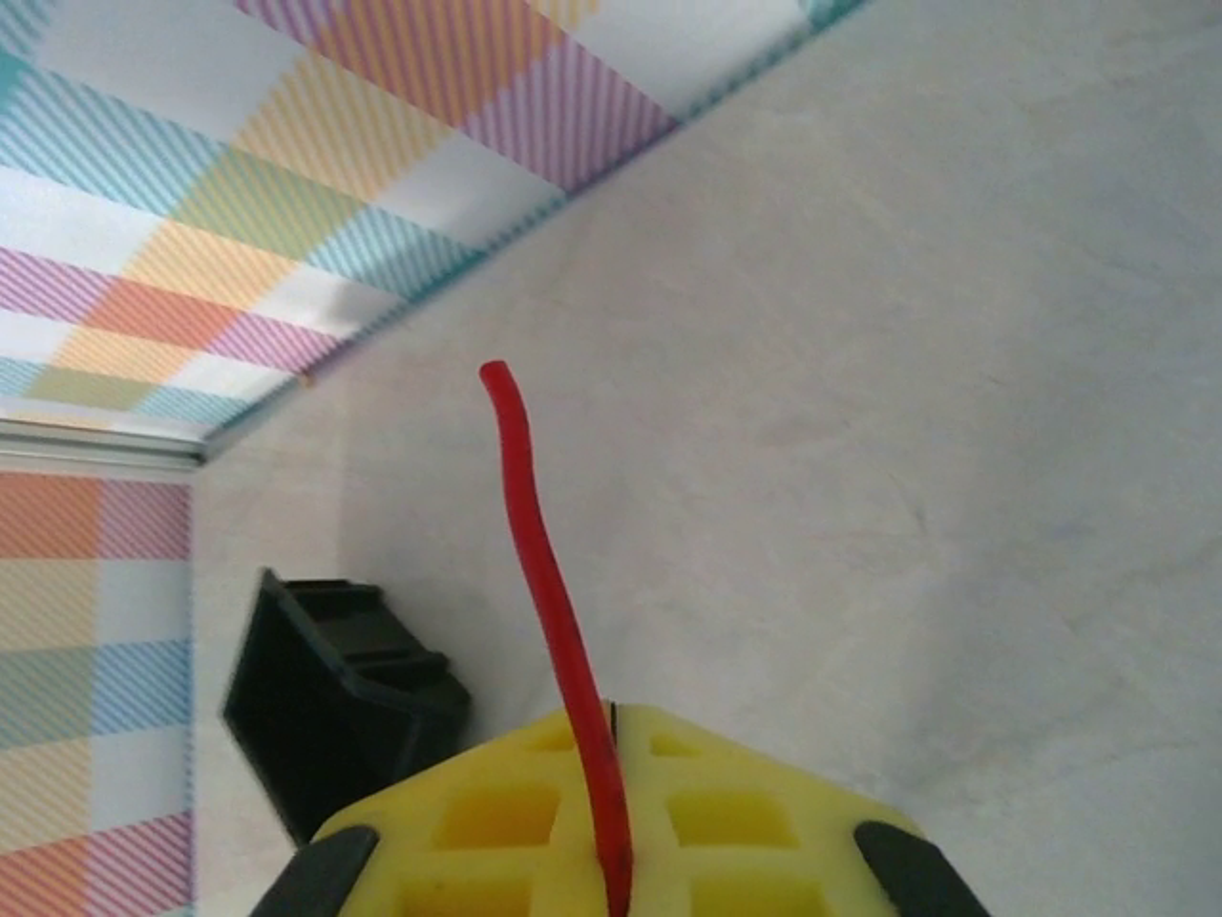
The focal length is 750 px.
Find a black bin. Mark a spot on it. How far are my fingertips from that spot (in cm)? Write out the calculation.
Where the fingertips would meet: pixel (614, 744), depth ≈ 9.3 cm
Black bin: pixel (308, 734), depth ≈ 53.3 cm
Forward = object depth − fingertip depth = 53.3 − 9.3 = 44.0 cm
Right of the fingertips ≈ -21.1 cm
Down from the fingertips ≈ 16.0 cm
Total distance = √(forward² + right² + down²) = √(44.0² + (-21.1)² + 16.0²) = 51.4 cm
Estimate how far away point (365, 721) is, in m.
0.55
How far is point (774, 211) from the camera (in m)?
0.37
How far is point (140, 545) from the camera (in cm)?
80.7
